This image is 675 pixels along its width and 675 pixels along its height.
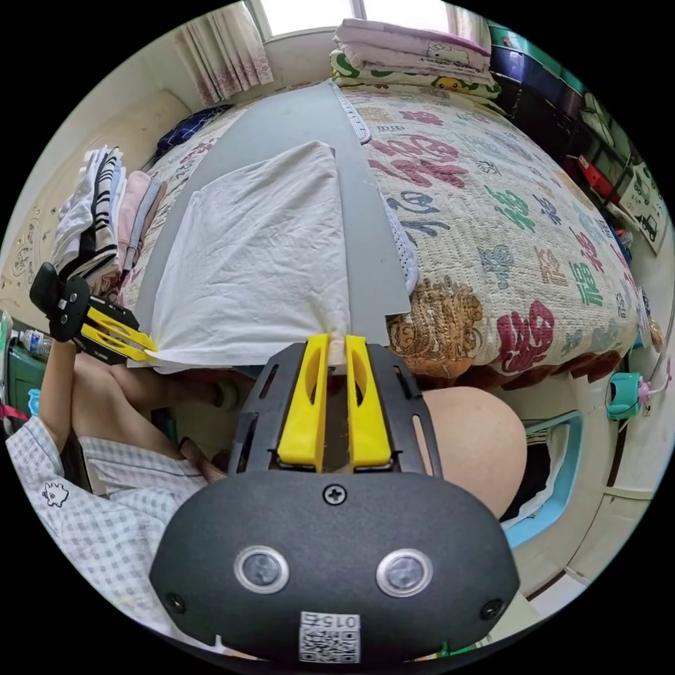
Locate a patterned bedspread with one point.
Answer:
(506, 233)

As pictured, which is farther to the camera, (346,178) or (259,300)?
(346,178)

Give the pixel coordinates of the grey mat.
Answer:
(295, 128)

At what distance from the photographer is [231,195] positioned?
0.27 m

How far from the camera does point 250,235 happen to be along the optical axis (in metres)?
0.25

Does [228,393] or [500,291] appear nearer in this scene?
[500,291]

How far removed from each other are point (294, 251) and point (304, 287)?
0.190 feet

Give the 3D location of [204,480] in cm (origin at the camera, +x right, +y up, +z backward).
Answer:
(-30.5, -31.9, -32.7)

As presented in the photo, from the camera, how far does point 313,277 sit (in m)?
0.22

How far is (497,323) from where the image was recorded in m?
0.23

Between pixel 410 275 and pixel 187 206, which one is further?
pixel 187 206

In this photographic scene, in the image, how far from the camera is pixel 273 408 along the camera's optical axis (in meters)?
0.07

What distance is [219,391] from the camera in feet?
2.54

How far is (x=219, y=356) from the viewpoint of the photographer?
0.715 ft

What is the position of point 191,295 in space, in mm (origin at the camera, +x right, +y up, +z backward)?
(-222, 70, -250)

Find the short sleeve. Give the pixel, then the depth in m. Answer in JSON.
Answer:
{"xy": [260, 260], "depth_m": 0.237}

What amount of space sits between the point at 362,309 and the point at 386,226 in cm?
13.4

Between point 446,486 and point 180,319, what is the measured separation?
1.130ft

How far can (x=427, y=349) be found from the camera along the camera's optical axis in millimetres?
249

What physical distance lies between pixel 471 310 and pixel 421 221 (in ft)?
0.53
